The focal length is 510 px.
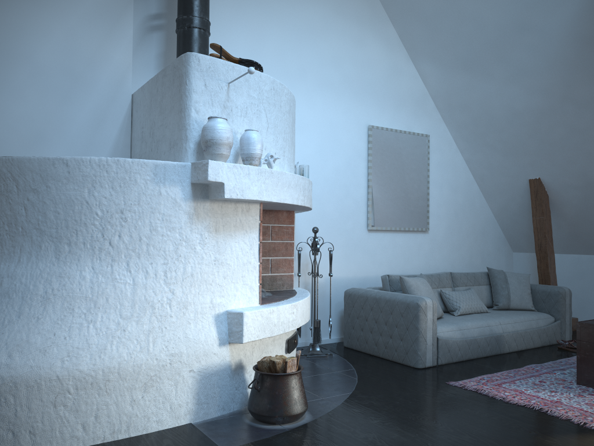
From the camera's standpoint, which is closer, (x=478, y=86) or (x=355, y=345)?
(x=355, y=345)

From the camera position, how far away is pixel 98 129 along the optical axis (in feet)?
13.5

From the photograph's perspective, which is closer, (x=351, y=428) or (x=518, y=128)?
(x=351, y=428)

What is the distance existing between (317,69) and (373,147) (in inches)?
42.5

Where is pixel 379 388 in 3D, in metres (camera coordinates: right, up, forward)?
(0.62, -1.25, 3.89)

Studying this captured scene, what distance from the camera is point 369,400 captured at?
11.8ft

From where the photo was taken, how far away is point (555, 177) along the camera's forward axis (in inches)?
235

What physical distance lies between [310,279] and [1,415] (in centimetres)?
326

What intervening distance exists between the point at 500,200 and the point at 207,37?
4.41 meters

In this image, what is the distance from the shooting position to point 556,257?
265 inches

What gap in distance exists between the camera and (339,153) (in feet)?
18.5

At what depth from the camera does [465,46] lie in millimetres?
5634

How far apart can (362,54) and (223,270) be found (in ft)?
11.6

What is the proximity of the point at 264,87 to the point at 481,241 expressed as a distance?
4.37 meters

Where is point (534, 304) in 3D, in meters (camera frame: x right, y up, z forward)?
(2.71, -0.92, 5.87)

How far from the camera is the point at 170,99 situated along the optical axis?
3.48 metres

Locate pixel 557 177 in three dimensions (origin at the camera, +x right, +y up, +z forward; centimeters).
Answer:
(301, 53, 595)

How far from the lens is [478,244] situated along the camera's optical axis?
6869mm

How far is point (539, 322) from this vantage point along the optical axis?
18.0 ft

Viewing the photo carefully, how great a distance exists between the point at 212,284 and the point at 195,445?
3.14 feet

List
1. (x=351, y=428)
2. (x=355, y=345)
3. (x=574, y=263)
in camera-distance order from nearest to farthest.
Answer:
(x=351, y=428) < (x=355, y=345) < (x=574, y=263)

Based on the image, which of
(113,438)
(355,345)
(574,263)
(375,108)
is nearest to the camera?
(113,438)

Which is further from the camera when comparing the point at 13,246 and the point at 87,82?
the point at 87,82
